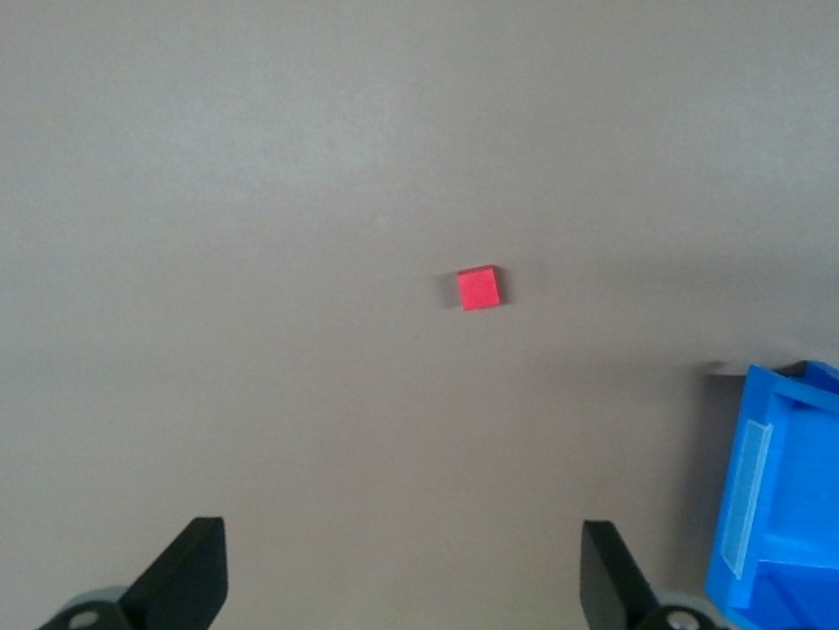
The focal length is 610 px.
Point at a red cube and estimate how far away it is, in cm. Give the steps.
Pixel: (477, 284)
Opposite edges: (475, 269), (482, 307)
Size in the image = √((482 − 475)² + (307 − 269)²) = 39 px
Real size ≈ 3.8 cm
Depth = focal length × real size ÷ size in the image = 610 × 3.8 ÷ 39 = 59.4 cm
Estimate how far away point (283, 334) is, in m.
0.63
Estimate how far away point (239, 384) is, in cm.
64.5
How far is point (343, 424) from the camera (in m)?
0.64
